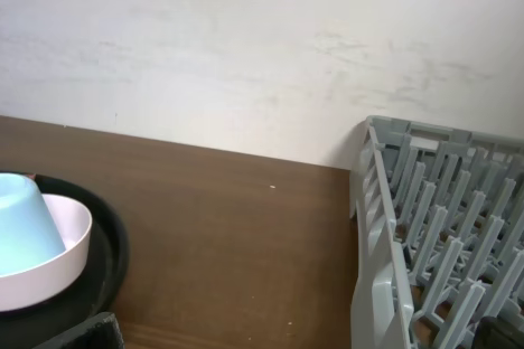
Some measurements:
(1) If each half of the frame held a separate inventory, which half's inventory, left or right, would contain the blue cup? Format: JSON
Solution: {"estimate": "left"}
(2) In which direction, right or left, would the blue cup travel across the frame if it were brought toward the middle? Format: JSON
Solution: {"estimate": "right"}
